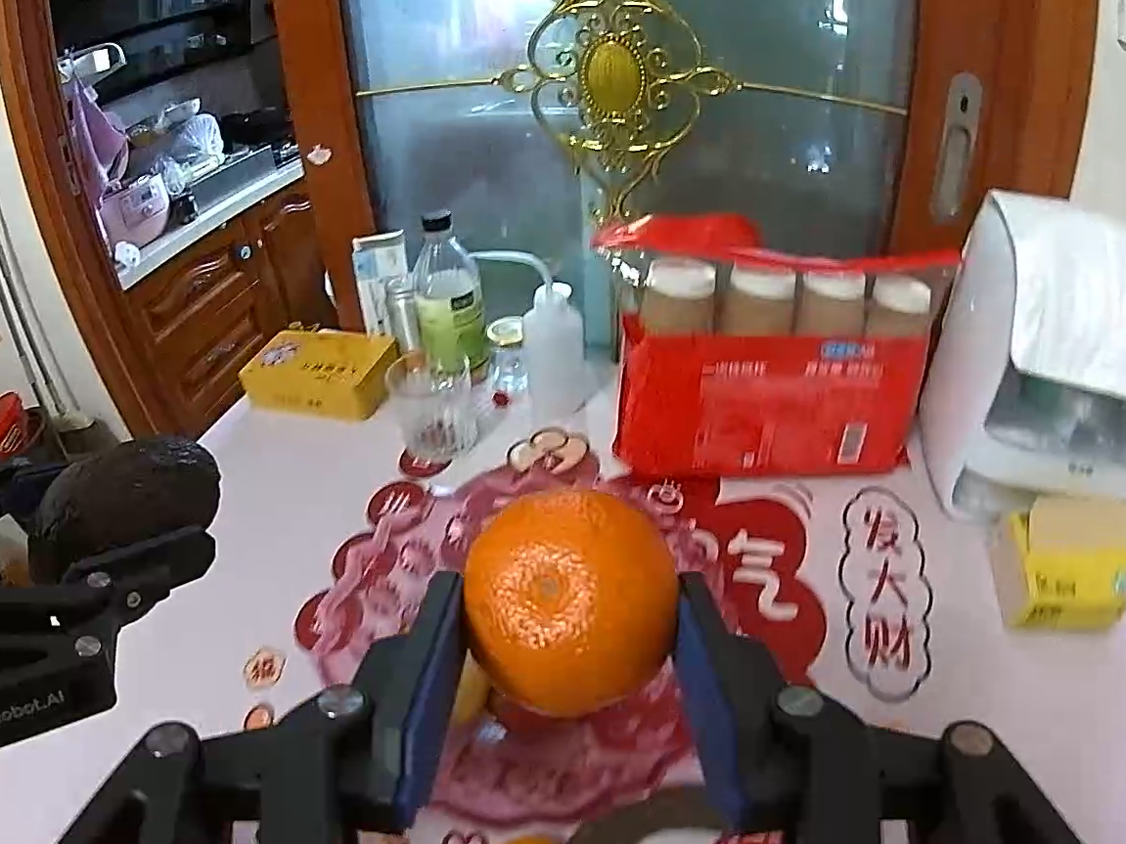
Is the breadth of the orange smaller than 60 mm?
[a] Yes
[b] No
[a]
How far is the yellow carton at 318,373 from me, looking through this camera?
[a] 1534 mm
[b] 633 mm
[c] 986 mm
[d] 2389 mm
[b]
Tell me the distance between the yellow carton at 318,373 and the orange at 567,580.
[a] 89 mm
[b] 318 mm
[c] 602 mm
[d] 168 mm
[c]
